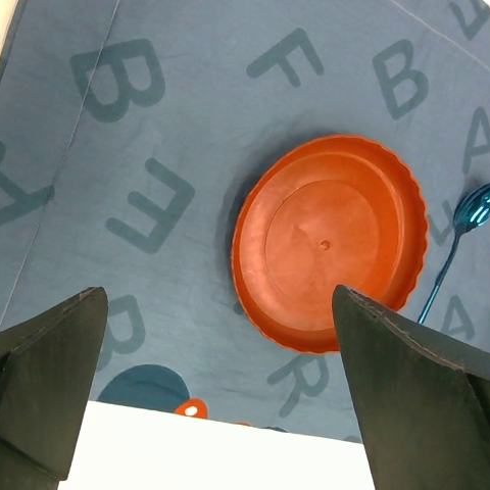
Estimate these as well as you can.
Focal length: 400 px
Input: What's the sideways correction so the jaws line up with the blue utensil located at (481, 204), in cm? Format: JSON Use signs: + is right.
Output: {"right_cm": 24.1}
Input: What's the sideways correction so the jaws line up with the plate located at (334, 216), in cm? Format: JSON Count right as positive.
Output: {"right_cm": 9.5}
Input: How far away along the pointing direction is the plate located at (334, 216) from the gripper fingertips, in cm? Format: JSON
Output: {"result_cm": 14.8}
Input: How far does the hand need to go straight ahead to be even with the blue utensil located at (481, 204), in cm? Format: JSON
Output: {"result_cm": 18.3}
